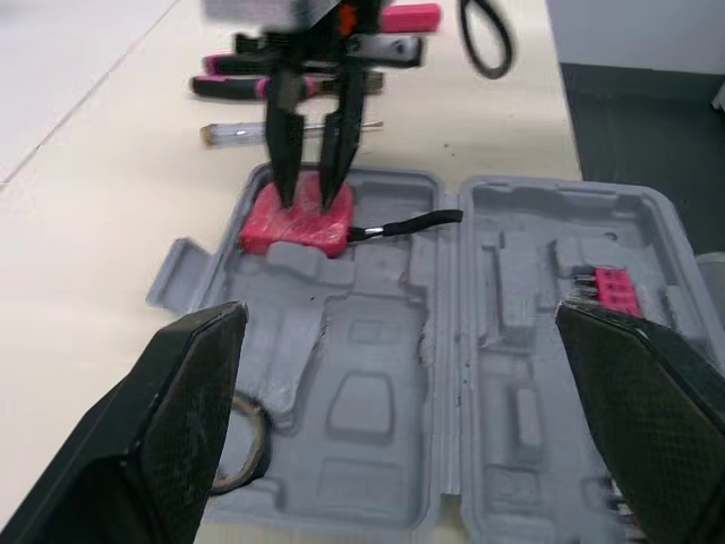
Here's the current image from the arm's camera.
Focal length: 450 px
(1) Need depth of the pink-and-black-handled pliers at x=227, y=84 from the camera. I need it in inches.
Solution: Looks like 14.0 inches.
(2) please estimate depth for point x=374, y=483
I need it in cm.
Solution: Close to 17.8 centimeters.
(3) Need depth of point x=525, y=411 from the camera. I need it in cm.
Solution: Somewhere near 19.0 centimeters.
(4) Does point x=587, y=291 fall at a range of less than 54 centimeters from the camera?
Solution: yes
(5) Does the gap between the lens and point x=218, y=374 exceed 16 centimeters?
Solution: no
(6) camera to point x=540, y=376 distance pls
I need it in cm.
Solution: Roughly 20.2 centimeters from the viewpoint.
